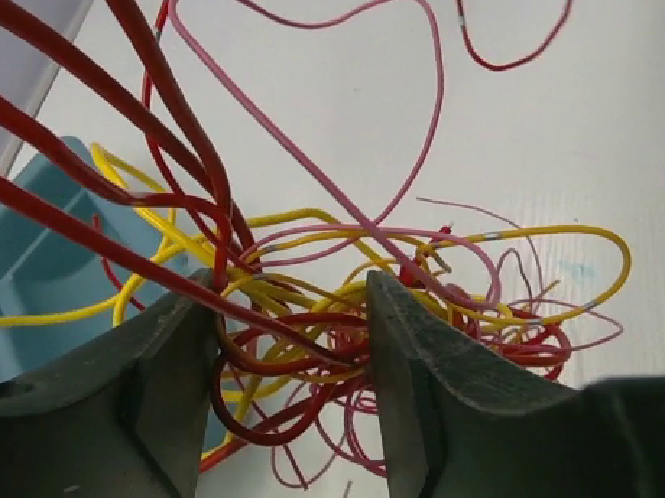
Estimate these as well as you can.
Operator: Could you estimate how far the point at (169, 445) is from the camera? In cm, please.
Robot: ~10.1 centimetres.
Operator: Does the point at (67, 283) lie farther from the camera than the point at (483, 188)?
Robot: Yes.
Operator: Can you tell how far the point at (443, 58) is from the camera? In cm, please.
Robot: ~41.6 centimetres.
